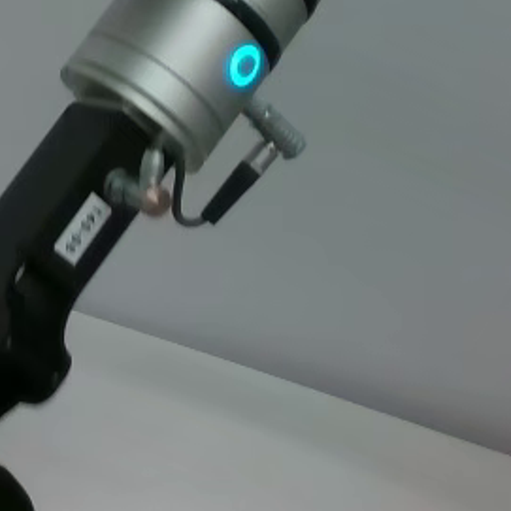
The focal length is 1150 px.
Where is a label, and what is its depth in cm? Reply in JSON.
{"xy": [91, 217], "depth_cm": 40.2}
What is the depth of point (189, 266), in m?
0.811
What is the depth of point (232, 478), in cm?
62.7
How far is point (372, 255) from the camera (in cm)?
78.2
